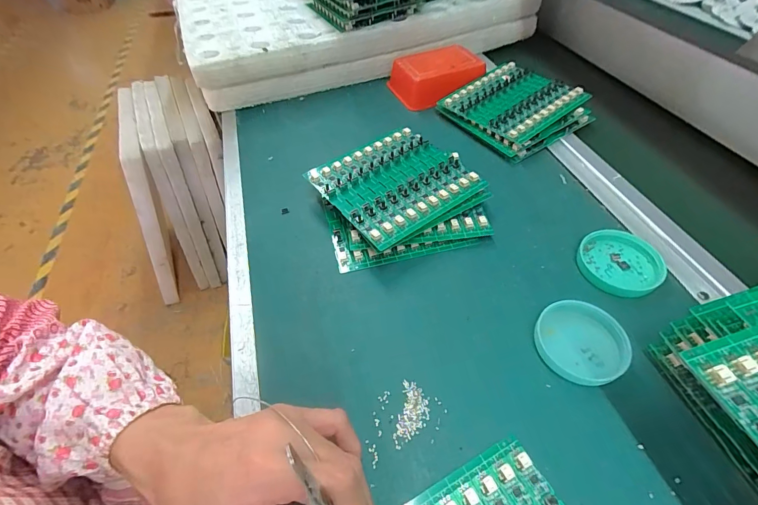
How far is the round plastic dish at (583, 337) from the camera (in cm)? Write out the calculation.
Endpoints: (534, 343), (630, 343)
True size ≈ 7.4 cm
Apparent size = 630 - 534 = 96 px
Focal length ≈ 370 px
Depth = focal length · true size / apparent size = 370 · 7.4 / 96 = 28.5 cm
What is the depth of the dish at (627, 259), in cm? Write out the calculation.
Endpoints: (577, 264), (665, 264)
True size ≈ 8.0 cm
Apparent size = 665 - 577 = 88 px
Depth = focal length · true size / apparent size = 370 · 8.0 / 88 = 33.6 cm
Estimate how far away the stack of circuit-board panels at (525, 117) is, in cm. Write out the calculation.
Endpoints: (436, 106), (595, 118)
True size ≈ 20.8 cm
Apparent size = √((595 - 436)² + (118 - 106)²) = 159 px
Depth = focal length · true size / apparent size = 370 · 20.8 / 159 = 48.4 cm
